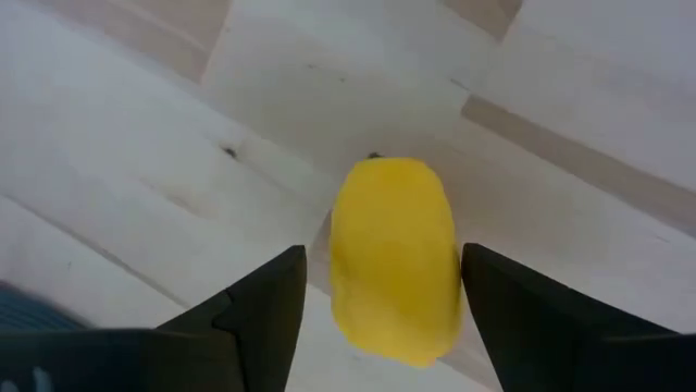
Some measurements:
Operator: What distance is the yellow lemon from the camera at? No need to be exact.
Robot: 4 inches
